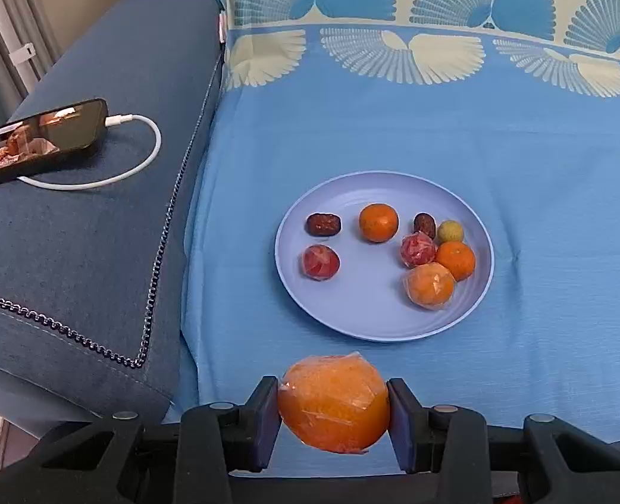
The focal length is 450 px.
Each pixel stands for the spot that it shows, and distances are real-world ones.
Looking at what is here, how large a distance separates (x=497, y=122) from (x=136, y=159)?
455 mm

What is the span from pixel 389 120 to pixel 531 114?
0.690 feet

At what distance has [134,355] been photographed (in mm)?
295

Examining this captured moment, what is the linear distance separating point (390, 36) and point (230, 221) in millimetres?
458

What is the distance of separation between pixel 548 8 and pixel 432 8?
22.3cm

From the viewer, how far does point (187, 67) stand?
0.51 meters

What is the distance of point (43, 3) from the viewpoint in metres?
0.79

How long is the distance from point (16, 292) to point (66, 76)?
277mm

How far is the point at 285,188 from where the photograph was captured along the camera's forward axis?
1.589 ft

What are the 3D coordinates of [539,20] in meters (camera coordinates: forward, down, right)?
(0.646, -0.431, 0.407)

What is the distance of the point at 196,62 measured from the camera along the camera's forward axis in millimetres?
539

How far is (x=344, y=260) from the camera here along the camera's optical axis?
0.41 m

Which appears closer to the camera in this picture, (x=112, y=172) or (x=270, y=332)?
(x=112, y=172)

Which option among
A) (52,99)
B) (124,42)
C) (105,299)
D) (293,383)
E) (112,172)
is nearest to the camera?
(293,383)

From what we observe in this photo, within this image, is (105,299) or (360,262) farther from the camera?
(360,262)

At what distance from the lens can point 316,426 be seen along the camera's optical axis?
124 millimetres

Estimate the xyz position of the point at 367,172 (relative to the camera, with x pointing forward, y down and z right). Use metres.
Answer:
(0.455, -0.084, 0.059)

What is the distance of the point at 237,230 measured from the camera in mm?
444

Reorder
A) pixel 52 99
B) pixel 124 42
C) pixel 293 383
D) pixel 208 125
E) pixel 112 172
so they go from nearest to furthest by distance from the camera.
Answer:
1. pixel 293 383
2. pixel 112 172
3. pixel 52 99
4. pixel 124 42
5. pixel 208 125

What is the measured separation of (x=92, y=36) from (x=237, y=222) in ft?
1.07

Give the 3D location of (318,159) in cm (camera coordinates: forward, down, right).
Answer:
(51.8, -11.0, 0.9)

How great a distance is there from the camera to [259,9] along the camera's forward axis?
25.50 inches

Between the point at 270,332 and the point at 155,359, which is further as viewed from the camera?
the point at 270,332
